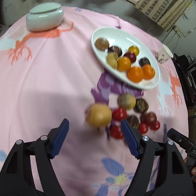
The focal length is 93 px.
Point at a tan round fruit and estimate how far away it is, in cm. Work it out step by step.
Pixel: (99, 115)
Edge pixels: (97, 127), (100, 102)
Size in pixels = sqrt((100 - 97)^2 + (127 - 102)^2) = 25 px
Physical size ≈ 4.5 cm
Depth = focal length * physical size / size in pixels = 93 * 4.5 / 25 = 16.7 cm
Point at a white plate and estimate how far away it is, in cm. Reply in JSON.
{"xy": [151, 86], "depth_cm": 21.5}
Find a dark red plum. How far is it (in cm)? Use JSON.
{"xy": [130, 55], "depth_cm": 22.1}
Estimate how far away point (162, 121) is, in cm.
23.3
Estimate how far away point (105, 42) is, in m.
0.216
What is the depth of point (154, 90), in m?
0.265
